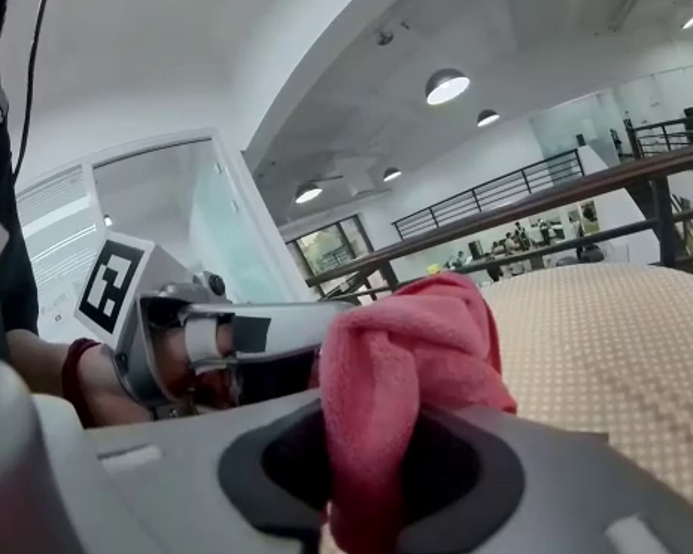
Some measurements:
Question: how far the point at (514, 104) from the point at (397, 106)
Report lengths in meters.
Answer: 3.272 meters.

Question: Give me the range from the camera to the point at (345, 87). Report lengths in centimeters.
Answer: 341.5 centimeters.

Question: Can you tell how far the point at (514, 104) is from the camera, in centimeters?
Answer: 404.2 centimeters.

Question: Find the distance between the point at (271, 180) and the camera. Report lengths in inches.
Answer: 192.9 inches.

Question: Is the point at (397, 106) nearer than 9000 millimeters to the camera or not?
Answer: Yes.

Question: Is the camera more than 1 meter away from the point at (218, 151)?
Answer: Yes.

